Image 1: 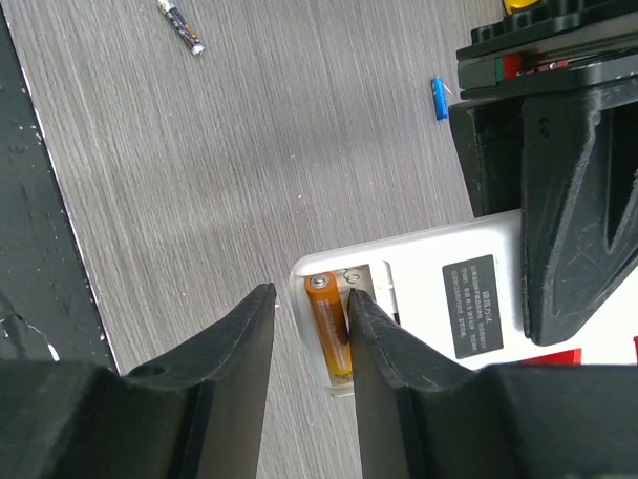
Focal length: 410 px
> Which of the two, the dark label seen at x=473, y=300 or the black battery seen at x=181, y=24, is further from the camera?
black battery
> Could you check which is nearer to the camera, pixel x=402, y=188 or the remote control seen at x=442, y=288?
remote control seen at x=442, y=288
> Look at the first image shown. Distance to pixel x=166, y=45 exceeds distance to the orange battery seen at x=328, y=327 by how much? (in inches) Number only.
6.2
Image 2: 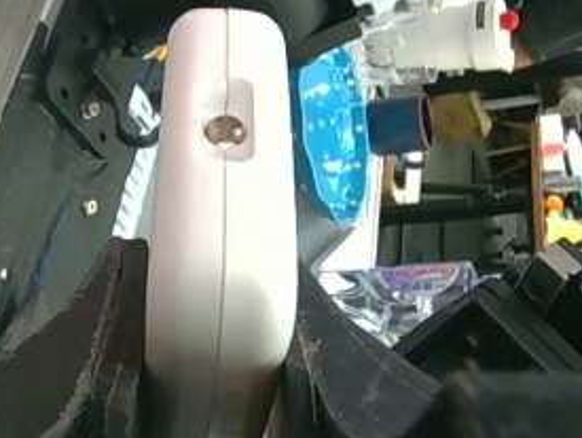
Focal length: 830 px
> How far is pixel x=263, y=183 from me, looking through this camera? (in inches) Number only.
4.2
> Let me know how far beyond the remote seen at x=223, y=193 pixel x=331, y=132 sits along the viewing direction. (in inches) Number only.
28.5
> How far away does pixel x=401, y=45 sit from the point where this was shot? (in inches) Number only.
38.9
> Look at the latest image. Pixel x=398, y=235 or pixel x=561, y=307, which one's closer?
pixel x=561, y=307
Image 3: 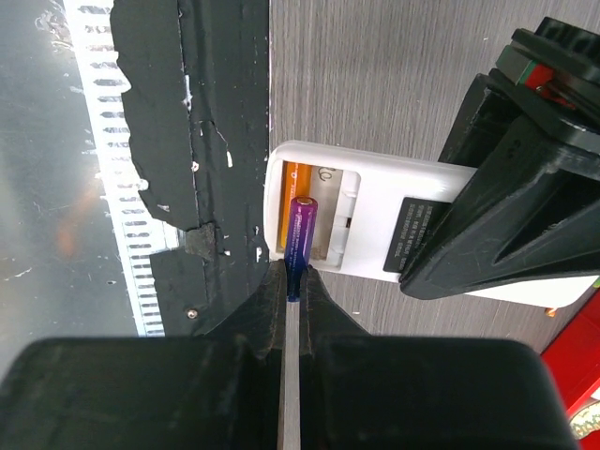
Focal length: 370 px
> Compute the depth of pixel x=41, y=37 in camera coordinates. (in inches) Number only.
9.1
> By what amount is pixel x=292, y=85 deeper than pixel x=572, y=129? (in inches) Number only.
7.6
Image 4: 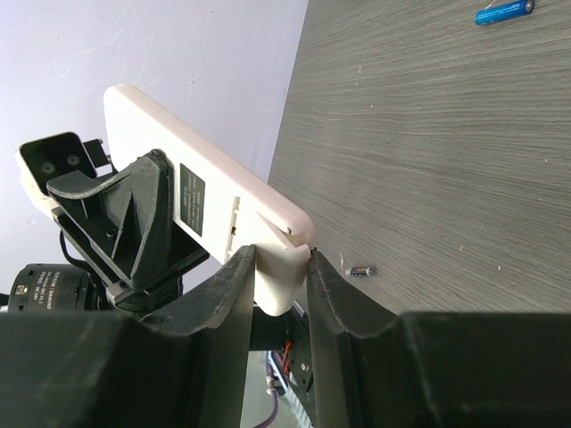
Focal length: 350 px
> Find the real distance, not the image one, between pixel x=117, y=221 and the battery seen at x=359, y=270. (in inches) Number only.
9.9
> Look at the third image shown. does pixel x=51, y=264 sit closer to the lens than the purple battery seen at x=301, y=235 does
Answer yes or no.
No
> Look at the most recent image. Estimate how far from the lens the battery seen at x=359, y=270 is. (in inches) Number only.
14.8
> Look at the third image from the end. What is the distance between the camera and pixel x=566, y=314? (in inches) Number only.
7.9
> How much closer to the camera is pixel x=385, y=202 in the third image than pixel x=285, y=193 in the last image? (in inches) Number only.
18.7
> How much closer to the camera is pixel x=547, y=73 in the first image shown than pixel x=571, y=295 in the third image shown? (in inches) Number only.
1.8
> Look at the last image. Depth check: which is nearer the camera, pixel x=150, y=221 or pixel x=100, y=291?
pixel x=150, y=221
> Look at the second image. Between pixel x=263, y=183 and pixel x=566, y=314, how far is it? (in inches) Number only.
4.6
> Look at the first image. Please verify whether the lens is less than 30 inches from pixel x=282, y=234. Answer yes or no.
Yes
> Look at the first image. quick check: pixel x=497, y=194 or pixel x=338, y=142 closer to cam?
pixel x=497, y=194
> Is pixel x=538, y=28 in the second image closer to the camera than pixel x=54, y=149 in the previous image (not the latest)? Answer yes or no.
No
